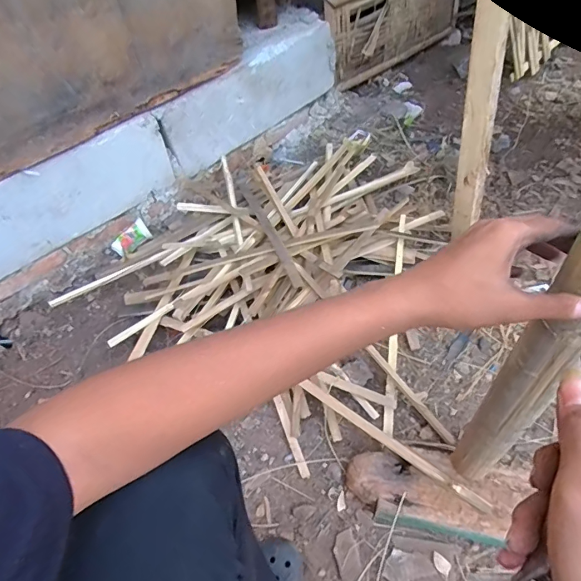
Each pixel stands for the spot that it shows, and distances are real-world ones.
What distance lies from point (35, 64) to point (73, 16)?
0.12 m

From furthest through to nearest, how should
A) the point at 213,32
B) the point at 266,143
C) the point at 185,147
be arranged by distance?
the point at 266,143
the point at 185,147
the point at 213,32

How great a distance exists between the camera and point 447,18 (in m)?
1.63

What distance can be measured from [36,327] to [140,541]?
884 millimetres

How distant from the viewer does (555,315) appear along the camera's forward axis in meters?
0.30

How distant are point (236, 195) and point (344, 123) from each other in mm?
510

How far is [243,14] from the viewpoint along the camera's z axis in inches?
49.81

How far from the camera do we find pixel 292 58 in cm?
122.3

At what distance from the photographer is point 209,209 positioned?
111.5cm

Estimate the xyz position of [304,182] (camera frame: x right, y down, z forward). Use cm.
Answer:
(3.6, -27.6, 109.0)

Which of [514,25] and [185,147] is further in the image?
[514,25]

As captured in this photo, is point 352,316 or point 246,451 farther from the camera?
point 246,451

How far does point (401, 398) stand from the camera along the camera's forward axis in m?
0.83

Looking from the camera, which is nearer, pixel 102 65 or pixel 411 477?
pixel 411 477

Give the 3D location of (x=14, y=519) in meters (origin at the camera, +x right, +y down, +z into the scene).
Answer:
(-0.135, 0.112, 0.212)

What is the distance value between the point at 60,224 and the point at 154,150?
0.935 feet

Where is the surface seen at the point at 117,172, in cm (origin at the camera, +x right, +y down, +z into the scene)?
(-41.6, -28.4, 103.1)

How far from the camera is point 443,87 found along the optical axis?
1499 mm

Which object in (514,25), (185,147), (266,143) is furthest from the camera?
(514,25)

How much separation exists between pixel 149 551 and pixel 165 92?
3.275 ft

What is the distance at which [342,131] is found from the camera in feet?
4.46

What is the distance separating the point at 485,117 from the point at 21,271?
104.2cm

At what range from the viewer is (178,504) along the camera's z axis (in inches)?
11.29
